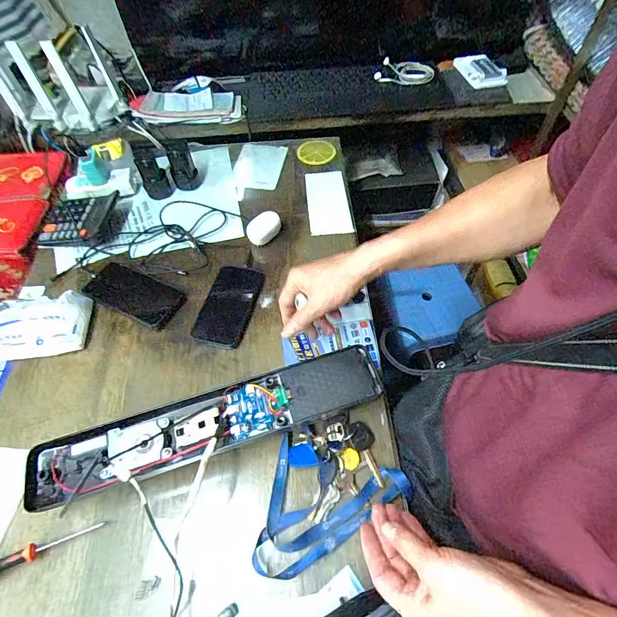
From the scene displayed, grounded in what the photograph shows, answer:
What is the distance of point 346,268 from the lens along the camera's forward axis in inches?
16.78

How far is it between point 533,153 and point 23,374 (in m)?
1.152

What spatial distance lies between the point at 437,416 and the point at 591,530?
228 millimetres

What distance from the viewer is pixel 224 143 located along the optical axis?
2.836 feet

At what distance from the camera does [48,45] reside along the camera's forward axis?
29.53 inches

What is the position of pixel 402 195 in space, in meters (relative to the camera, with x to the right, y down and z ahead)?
(0.273, -0.329, 1.085)

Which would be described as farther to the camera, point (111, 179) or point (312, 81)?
point (312, 81)

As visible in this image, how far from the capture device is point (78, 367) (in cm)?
56.8

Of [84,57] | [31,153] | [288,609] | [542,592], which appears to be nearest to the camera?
[542,592]

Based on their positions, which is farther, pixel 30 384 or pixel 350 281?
pixel 30 384

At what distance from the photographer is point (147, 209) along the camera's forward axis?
2.494ft

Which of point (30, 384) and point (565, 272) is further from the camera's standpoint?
point (30, 384)

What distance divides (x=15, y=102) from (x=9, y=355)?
636 millimetres

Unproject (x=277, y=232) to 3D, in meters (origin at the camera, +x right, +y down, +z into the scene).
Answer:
(-0.055, -0.136, 0.667)

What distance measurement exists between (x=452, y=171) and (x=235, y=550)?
1055mm

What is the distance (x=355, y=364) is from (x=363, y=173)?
76.0 centimetres

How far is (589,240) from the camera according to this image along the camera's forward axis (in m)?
0.214

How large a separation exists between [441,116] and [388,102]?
0.123 metres

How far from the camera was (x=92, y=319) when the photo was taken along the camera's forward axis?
601mm

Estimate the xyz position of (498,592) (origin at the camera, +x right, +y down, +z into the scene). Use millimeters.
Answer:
(138, 205, 269)

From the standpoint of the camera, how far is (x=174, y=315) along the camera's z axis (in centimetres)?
60.2

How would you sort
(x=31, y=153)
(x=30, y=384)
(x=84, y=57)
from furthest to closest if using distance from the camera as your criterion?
(x=84, y=57)
(x=31, y=153)
(x=30, y=384)

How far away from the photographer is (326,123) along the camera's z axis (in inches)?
33.06
